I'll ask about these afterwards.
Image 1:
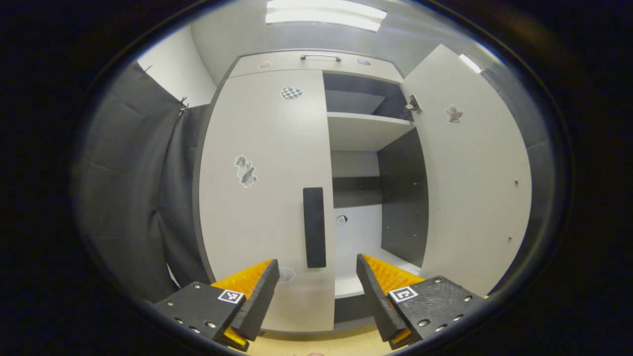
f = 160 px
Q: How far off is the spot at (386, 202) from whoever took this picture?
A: The depth of the spot at (386, 202) is 56.3 centimetres.
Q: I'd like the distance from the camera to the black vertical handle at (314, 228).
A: Judging by eye, the black vertical handle at (314, 228) is 23.7 centimetres from the camera.
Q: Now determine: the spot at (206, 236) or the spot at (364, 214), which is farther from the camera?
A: Of the spot at (206, 236) and the spot at (364, 214), the more distant from the viewpoint is the spot at (364, 214).
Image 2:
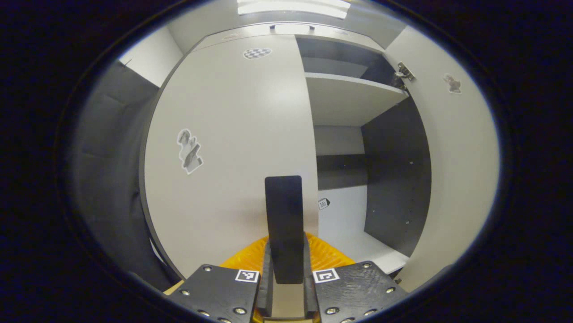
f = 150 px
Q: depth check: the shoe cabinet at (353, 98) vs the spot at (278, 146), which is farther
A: Of the two, the shoe cabinet at (353, 98) and the spot at (278, 146), the farther is the shoe cabinet at (353, 98).
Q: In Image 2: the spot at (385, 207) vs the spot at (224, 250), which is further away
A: Of the spot at (385, 207) and the spot at (224, 250), the one sitting further away is the spot at (385, 207).
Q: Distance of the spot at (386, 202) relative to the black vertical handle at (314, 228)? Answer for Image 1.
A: The black vertical handle at (314, 228) and the spot at (386, 202) are 42.8 centimetres apart.
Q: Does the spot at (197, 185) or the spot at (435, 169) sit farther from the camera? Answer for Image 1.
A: Between the spot at (197, 185) and the spot at (435, 169), the more distant from the lens is the spot at (435, 169).
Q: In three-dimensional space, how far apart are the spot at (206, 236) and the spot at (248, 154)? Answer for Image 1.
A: The actual distance between the spot at (206, 236) and the spot at (248, 154) is close to 20.5 centimetres.
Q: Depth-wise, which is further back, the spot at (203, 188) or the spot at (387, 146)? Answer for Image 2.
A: Of the spot at (203, 188) and the spot at (387, 146), the one farther from the camera is the spot at (387, 146).
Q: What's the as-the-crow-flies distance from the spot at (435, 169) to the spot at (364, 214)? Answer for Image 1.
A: The distance from the spot at (435, 169) to the spot at (364, 214) is 36.2 centimetres.
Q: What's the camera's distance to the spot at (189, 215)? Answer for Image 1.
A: Relative to the camera, the spot at (189, 215) sits at a depth of 60.6 centimetres.
